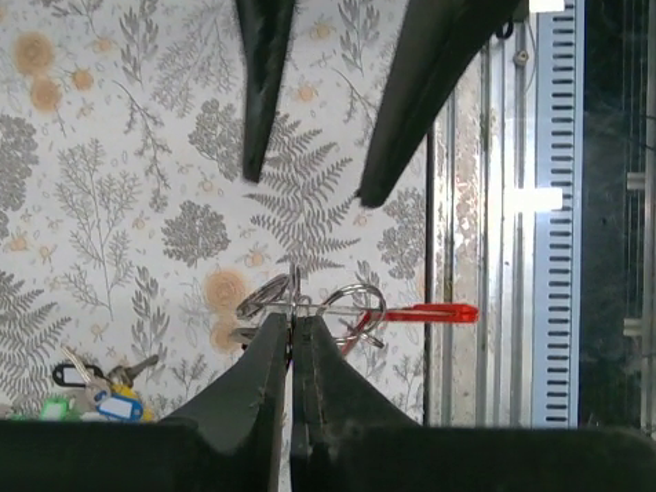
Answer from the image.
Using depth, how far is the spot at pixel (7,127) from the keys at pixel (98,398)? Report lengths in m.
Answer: I'd say 0.269 m.
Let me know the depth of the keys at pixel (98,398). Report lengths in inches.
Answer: Maybe 18.9 in.
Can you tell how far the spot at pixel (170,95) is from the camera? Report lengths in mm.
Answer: Maybe 486 mm.
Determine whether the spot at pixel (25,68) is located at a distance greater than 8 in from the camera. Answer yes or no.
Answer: yes
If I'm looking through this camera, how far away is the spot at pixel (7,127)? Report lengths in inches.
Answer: I'd say 19.3 in.
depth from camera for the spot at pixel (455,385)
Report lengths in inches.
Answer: Depth: 18.9 in.
